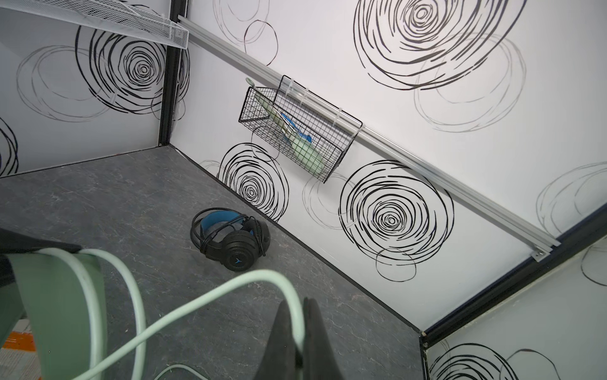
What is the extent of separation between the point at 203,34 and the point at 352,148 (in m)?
0.570

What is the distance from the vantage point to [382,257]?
0.695 m

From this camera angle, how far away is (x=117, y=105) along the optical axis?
68.8 centimetres

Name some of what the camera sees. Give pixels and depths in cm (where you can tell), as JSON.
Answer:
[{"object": "black headphones", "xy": [229, 242], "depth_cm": 52.3}, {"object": "cable", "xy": [211, 295]}]

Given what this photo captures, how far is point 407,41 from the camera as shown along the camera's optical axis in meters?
0.496

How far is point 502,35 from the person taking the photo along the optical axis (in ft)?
1.417

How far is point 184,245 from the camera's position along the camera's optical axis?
0.561 meters

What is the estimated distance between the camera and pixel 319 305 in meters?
0.598

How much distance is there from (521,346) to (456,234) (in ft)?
0.804

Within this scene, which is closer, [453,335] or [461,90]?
[461,90]

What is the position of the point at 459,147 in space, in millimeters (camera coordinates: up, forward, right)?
(95, 520, 400)

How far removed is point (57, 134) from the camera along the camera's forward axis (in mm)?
594

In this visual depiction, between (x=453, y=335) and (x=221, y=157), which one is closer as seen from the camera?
(x=453, y=335)

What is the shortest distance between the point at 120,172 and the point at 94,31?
1.161ft

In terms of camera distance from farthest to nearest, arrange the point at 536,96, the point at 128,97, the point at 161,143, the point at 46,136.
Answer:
the point at 161,143, the point at 128,97, the point at 46,136, the point at 536,96

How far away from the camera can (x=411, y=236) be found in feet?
2.098

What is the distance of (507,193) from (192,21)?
1030 millimetres

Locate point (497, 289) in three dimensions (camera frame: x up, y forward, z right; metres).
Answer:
(-0.252, 0.562, 0.534)
